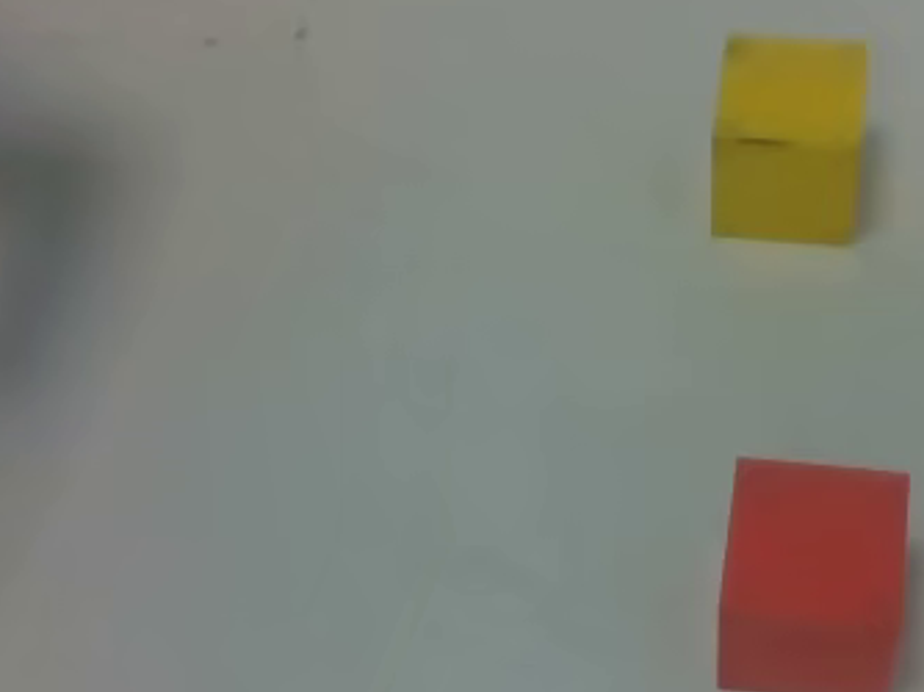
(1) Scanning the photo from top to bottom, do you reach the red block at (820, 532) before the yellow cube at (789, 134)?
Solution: no
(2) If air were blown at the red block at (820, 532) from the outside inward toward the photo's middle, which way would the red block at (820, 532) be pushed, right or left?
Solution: left
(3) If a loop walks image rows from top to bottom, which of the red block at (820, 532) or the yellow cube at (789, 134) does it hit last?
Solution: the red block
